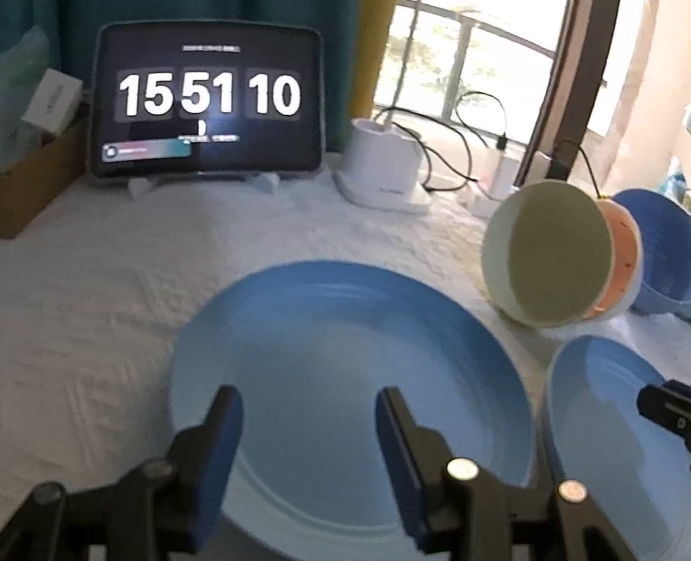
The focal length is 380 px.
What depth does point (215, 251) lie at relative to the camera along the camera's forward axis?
277 mm

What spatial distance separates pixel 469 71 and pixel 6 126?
2087mm

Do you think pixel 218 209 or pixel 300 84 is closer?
pixel 218 209

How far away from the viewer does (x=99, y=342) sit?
0.615ft

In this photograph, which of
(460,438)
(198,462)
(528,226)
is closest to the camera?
(198,462)

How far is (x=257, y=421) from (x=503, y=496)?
5.29 inches

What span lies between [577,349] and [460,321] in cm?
9.3

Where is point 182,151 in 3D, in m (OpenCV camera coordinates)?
(-0.157, -0.130, 0.334)

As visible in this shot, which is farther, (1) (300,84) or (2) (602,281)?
(1) (300,84)

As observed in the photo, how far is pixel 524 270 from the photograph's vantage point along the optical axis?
317 mm

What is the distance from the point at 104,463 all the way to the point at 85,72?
45.7 cm

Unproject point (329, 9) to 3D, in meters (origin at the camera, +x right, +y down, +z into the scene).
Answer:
(-0.008, -0.297, 0.340)

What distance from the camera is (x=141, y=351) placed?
0.631 ft

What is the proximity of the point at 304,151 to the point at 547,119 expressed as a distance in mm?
452

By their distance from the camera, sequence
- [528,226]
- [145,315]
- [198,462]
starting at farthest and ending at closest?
[528,226], [145,315], [198,462]

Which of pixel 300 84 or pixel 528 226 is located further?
pixel 300 84

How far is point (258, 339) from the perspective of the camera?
21.1cm

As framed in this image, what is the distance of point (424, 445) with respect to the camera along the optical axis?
87 millimetres

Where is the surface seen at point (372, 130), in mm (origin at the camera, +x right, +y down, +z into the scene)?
(34, -173, 415)

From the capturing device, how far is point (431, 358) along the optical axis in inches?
9.16

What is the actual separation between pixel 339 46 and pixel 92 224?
318mm

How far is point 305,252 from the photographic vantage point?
301mm

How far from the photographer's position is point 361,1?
13.28 inches
